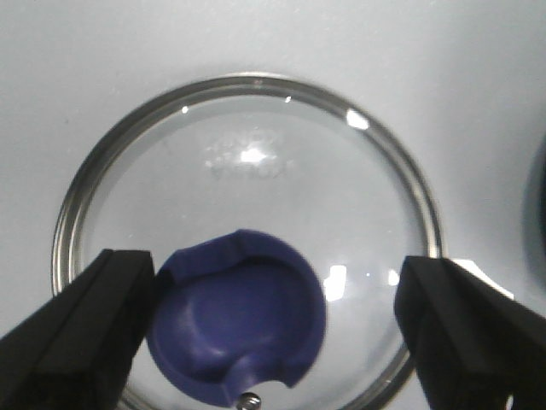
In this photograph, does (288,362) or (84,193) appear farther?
(84,193)

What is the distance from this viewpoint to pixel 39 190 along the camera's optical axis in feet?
0.64

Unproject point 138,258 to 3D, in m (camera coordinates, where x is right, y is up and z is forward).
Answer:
(-0.032, -0.017, 0.099)

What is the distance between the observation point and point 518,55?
7.33 inches

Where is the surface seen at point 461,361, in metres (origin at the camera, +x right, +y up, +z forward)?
(0.033, -0.031, 0.074)

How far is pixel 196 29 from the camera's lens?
0.19 m

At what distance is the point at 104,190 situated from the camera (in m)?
0.20

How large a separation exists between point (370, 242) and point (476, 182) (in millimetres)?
54

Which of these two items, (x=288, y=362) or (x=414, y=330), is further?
(x=288, y=362)

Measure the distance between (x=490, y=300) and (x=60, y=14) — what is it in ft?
0.66

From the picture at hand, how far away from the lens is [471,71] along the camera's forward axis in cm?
18.7

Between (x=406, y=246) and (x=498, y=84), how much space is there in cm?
8.3

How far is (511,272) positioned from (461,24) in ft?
0.37

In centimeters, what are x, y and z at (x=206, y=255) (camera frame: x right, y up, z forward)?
(-2.1, -2.2, 13.4)

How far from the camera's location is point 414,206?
0.19 m

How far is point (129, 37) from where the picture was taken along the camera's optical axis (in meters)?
0.19

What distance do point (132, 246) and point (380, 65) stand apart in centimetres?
14.0

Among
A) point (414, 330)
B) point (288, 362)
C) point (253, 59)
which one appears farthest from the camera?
point (253, 59)

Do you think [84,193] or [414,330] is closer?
[414,330]

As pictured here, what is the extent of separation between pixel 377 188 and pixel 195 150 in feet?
0.28

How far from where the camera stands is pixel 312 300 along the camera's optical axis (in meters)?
0.13

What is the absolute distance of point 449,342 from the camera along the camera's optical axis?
0.08 m

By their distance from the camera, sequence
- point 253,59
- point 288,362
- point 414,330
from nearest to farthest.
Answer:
point 414,330, point 288,362, point 253,59
